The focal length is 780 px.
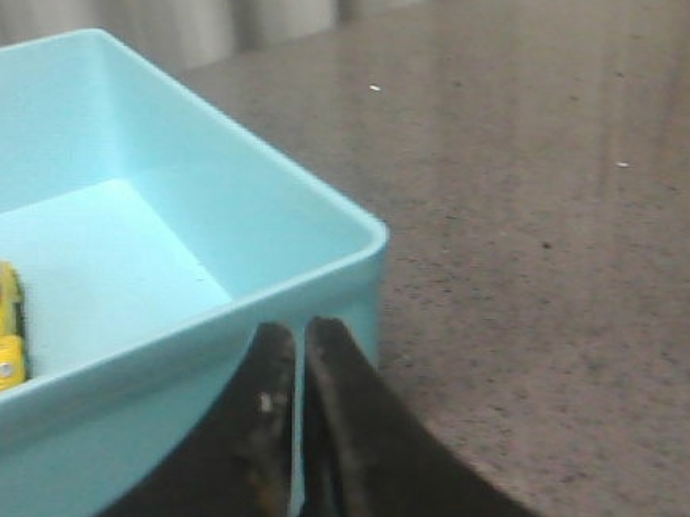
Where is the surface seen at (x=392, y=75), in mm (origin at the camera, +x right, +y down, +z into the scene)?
(38, -147, 623)

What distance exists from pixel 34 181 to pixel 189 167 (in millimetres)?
148

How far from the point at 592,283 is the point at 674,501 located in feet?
0.41

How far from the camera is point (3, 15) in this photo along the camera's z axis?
589 millimetres

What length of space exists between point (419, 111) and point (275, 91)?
4.89 inches

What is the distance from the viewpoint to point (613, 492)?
285 millimetres

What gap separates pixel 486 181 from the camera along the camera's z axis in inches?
18.53

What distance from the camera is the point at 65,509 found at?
21.7 cm

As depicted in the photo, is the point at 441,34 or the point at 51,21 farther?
the point at 441,34

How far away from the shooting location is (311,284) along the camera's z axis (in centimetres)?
22.3

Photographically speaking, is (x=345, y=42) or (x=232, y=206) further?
(x=345, y=42)

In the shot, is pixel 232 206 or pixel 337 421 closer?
pixel 337 421

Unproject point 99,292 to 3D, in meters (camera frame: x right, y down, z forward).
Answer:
(-0.123, 0.017, 0.386)

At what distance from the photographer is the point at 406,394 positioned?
1.072ft

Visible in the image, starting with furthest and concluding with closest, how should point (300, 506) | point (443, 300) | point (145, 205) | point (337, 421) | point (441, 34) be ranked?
point (441, 34) → point (145, 205) → point (443, 300) → point (300, 506) → point (337, 421)

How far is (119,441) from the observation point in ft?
0.70

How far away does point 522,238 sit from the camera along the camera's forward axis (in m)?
0.42

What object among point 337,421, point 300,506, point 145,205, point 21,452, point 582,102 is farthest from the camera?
point 582,102

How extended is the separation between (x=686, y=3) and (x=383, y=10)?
275 mm

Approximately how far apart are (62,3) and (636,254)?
47.4 cm

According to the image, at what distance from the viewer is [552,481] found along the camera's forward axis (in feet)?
0.95

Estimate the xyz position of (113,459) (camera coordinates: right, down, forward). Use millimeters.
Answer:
(-64, 55, 217)

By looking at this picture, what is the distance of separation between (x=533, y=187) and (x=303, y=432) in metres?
0.38
